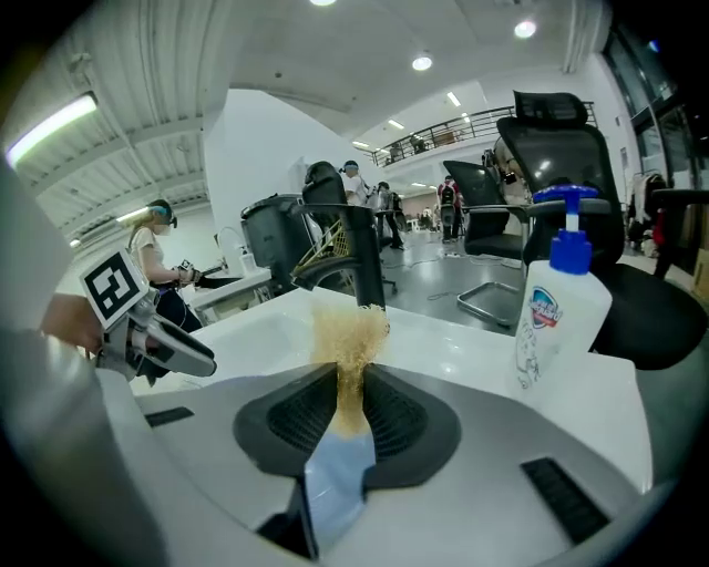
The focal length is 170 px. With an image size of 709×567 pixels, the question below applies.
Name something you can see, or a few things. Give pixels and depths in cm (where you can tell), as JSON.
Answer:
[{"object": "blue pump", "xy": [558, 306]}, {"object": "sponge", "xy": [348, 332], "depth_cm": 10.7}, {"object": "plate", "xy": [332, 481]}]

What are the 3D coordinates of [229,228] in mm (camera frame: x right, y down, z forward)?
(-1219, -515, 1384)

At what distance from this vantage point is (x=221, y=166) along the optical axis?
1.23m

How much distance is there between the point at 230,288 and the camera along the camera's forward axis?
0.77m

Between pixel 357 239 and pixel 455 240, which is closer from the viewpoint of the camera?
pixel 357 239

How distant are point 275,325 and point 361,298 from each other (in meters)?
0.27

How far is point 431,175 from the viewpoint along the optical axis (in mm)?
4328

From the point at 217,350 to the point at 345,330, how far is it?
35.7cm

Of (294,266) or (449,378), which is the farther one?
(294,266)

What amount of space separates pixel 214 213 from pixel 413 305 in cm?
195.8

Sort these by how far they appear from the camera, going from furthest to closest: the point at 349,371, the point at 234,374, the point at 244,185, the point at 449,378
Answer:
the point at 244,185 > the point at 234,374 > the point at 449,378 > the point at 349,371

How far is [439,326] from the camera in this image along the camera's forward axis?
0.725ft

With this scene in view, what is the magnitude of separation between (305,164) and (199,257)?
311.9 cm

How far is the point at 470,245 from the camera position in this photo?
84.5cm

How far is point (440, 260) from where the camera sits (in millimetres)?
2028

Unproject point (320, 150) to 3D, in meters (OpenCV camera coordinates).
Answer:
(-0.595, -2.366, 2.533)

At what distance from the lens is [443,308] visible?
106.0 cm

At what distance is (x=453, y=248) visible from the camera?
8.149 ft
